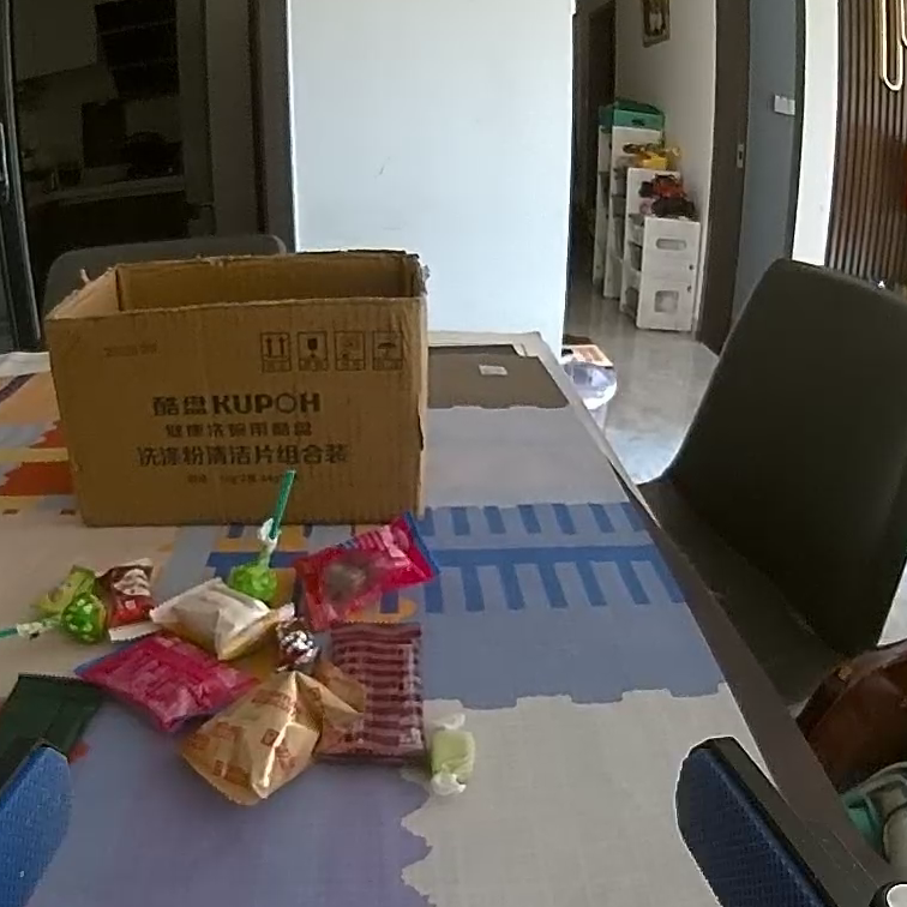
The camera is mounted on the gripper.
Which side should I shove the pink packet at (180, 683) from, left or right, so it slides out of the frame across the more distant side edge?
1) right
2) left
2
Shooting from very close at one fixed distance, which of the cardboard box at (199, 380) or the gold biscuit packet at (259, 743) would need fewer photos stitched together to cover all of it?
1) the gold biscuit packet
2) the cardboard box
1
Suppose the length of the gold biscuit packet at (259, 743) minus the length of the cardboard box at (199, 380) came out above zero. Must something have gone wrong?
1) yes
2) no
1
